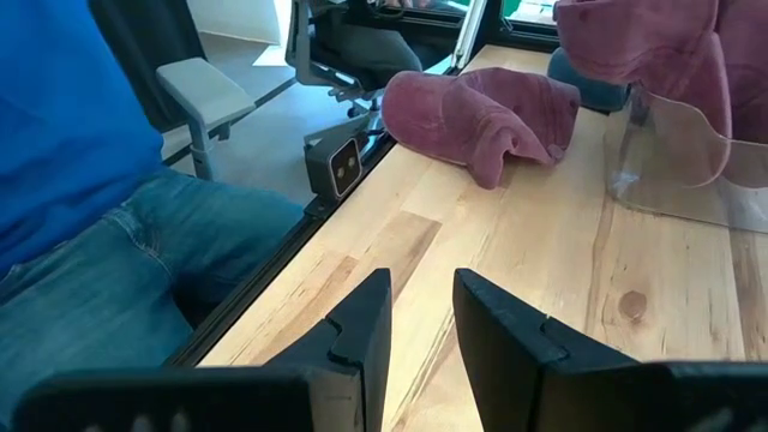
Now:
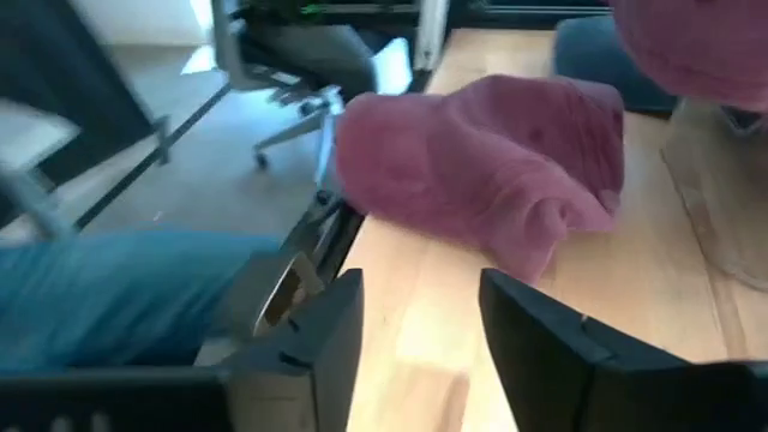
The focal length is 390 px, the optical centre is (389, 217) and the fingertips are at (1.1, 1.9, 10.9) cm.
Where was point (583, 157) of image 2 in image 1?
[546, 126]
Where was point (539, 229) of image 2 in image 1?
[497, 145]
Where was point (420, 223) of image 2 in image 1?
[429, 149]
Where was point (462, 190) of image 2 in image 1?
[458, 125]
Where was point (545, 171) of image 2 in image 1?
[507, 113]
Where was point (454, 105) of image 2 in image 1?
[464, 78]
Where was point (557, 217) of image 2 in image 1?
[509, 140]
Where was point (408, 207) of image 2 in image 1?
[424, 137]
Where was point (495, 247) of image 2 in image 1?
[471, 162]
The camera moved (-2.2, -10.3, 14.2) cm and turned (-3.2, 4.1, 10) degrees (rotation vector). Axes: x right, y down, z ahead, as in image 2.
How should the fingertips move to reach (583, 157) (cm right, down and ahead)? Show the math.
In image 1: (546, 126)
Lens distortion: small
With the camera's turn undone = (546, 126) rotated by (3.2, -4.1, -10) degrees = (497, 82)
Parallax in x = 497 - 583 = -86 px
Pixels from centre = 497 - 389 = 108 px
Depth = (focal length * move right - pixels from centre * move ahead) / parallax = (390 * (-2.2) - 108 * 14.2) / (-86) = (-858 - 1533.6) / (-86) = -2391.6 / (-86) = 27.8 cm
Right of the camera ≈ 14.0 cm
Down from the camera ≈ -4.3 cm
From the fingertips = (right, down, depth) - fingertips = (14.0, -4.3, 27.8) - (1.1, 1.9, 10.9) = (12.9, -6.2, 16.9) cm
Between the fingers? no
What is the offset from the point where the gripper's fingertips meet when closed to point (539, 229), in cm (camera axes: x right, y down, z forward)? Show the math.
In image 1: (497, 145)
Lens distortion: small
With the camera's turn undone = (497, 145) rotated by (3.2, -4.1, -10) degrees = (453, 108)
Parallax in y = 108 - 229 = -121 px
Pixels from centre = 108 - 217 = -109 px
Depth = (focal length * move down - pixels from centre * move ahead) / parallax = (390 * (-10.3) - (-109) * 14.2) / (-121) = (-4017 - (-1547.8)) / (-121) = -2469.2 / (-121) = 20.4 cm
Right of the camera = (x - centre x) * depth / focal length = (539 - 389) * 20.4 / 390 = 7.8 cm
Down from the camera = (y - centre y) * depth / focal length = (229 - 217) * 20.4 / 390 = 0.6 cm
From the fingertips = (right, down, depth) - fingertips = (7.8, 0.6, 20.4) - (1.1, 1.9, 10.9) = (6.7, -1.3, 9.5) cm
Between the fingers? no
